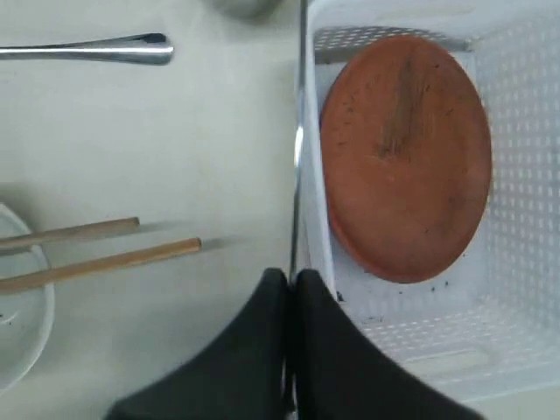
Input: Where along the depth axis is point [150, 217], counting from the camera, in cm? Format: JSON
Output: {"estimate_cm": 28.2}
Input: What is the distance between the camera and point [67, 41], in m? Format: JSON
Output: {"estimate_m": 0.265}
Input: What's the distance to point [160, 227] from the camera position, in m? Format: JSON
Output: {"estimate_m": 0.284}
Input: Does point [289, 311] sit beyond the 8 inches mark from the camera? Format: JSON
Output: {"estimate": false}
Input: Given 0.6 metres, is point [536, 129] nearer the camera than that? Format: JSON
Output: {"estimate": true}
